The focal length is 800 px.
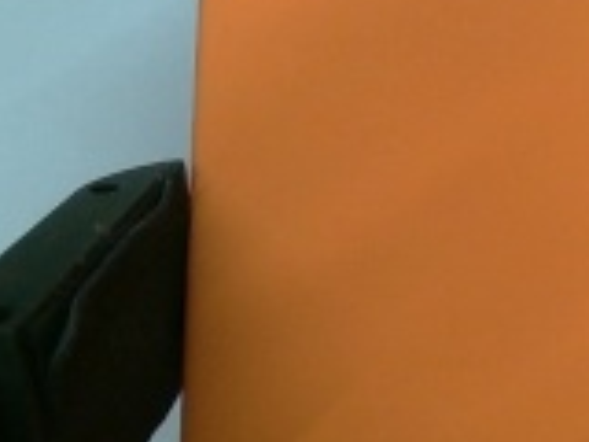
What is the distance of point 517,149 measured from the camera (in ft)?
0.292

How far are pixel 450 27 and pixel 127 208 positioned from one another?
42 millimetres

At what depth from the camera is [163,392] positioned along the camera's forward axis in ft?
0.302

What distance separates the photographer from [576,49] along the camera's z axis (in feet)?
0.297

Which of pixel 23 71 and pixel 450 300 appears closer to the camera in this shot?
pixel 450 300

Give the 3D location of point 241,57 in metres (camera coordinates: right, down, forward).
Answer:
(-0.006, -0.020, 0.099)

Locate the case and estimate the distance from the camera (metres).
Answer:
(502, 171), 0.089 metres

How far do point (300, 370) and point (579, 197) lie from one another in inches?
1.44

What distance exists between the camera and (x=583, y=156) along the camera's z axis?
0.088 meters

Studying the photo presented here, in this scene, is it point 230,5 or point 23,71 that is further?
point 23,71

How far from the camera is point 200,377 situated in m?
0.092

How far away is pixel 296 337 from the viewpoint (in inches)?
3.54

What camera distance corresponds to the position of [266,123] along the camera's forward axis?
0.316 ft

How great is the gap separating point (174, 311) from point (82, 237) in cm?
1.5

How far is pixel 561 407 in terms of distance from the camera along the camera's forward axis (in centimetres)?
8.2

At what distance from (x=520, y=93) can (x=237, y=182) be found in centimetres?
3.5

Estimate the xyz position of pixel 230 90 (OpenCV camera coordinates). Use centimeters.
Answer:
(-0.7, -1.6, 9.9)
